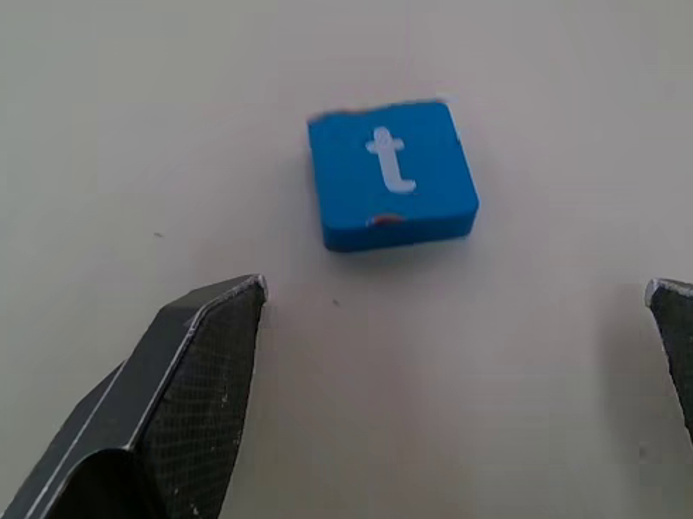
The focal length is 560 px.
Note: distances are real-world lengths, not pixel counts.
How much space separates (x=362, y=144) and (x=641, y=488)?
0.078 meters

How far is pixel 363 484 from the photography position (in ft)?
0.286

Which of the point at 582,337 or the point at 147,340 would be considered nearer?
the point at 147,340

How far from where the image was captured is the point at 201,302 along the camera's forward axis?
84mm

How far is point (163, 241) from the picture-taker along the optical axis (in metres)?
0.112

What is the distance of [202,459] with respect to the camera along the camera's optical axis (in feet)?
0.233

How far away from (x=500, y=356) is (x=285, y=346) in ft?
0.125

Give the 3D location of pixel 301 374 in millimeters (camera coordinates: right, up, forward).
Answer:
(-8, -20, 97)

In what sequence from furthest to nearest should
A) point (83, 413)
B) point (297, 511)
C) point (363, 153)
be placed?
point (363, 153) > point (297, 511) > point (83, 413)

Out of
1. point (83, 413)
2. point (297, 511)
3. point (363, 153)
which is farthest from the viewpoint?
point (363, 153)

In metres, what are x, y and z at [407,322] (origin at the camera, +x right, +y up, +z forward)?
(0.011, -0.012, 0.103)

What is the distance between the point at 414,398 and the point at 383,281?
0.93 inches

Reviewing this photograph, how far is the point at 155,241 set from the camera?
112mm

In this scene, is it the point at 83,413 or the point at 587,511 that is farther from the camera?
the point at 587,511

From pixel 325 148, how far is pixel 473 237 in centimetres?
3.4

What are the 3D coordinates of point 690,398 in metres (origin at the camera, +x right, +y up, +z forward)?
(0.052, -0.021, 0.082)

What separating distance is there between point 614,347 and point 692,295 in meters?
0.020

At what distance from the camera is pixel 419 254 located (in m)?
0.110

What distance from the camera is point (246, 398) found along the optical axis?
0.092 meters

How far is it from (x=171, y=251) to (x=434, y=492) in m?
0.066

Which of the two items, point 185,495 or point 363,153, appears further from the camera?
point 363,153

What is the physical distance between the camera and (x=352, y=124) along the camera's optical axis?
0.114m

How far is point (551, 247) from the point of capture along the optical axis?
110mm
